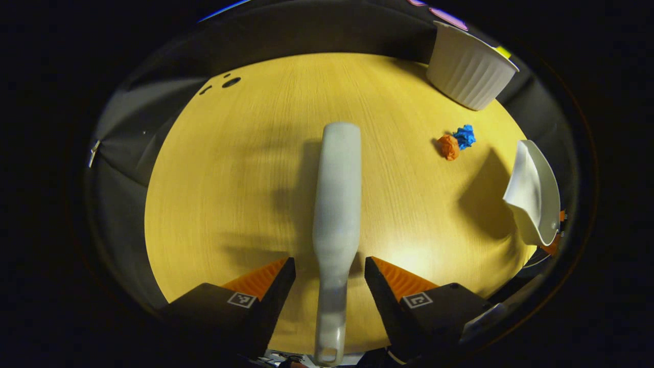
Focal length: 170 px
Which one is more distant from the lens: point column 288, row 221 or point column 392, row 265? point column 288, row 221
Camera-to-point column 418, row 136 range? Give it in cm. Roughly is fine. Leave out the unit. 20
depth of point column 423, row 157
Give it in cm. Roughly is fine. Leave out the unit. 19
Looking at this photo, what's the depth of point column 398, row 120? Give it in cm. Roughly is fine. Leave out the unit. 21
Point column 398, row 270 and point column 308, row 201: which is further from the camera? point column 308, row 201
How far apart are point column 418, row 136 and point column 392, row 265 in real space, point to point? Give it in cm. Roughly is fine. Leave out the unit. 19
